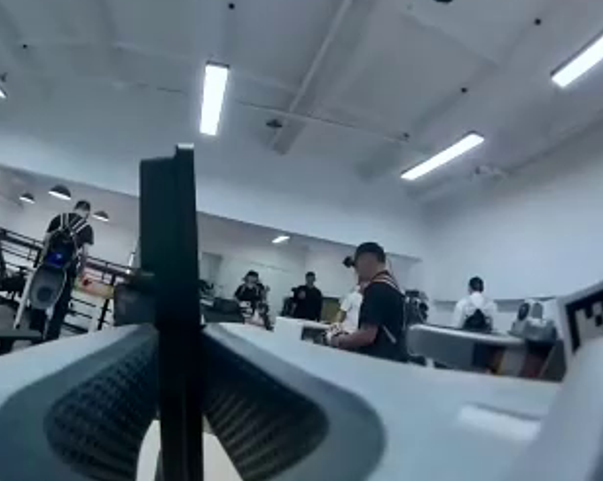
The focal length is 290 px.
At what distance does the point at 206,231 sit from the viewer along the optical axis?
486.5 cm

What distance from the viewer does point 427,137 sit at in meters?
4.262

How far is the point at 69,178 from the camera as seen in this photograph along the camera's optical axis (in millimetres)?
3417

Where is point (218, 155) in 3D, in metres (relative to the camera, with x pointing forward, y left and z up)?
(4.323, 1.227, 1.308)

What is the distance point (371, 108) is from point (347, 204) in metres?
1.694

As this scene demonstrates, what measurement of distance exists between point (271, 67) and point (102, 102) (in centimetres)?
287.1

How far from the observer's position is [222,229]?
495.7 cm

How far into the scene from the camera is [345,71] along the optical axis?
3093 millimetres

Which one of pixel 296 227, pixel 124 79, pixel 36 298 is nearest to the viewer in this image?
pixel 36 298

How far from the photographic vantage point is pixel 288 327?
7.457 feet

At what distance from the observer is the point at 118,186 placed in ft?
12.193

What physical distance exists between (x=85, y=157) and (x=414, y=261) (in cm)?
577.4

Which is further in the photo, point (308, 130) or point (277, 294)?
point (277, 294)

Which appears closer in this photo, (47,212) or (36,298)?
(36,298)

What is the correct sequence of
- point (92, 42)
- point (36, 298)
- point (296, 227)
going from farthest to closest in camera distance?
1. point (296, 227)
2. point (92, 42)
3. point (36, 298)

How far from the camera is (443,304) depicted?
537.7 centimetres

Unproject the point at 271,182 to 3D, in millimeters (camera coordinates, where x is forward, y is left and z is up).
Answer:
(4603, 443, 888)

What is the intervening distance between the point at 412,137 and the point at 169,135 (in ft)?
11.890

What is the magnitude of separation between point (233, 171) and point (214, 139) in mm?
600

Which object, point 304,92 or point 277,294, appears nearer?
point 304,92

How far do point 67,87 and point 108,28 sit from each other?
6.576 ft

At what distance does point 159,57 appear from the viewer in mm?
2908

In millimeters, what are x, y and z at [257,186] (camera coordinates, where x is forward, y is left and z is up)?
(4519, 647, 819)
